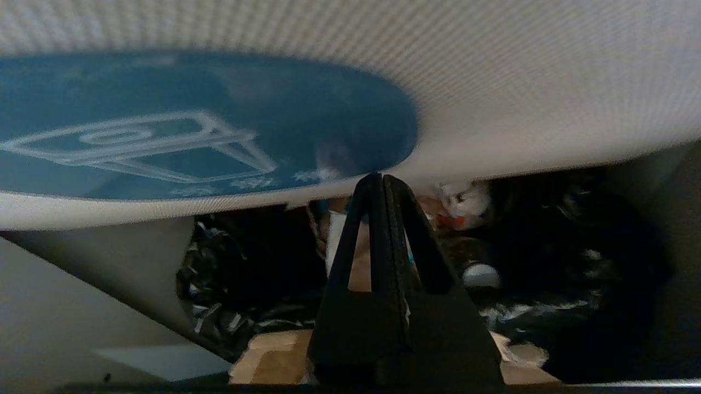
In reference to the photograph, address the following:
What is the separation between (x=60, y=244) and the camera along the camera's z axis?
0.857 feet

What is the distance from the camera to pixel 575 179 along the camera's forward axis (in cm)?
25.2

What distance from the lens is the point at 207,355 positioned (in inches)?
17.29
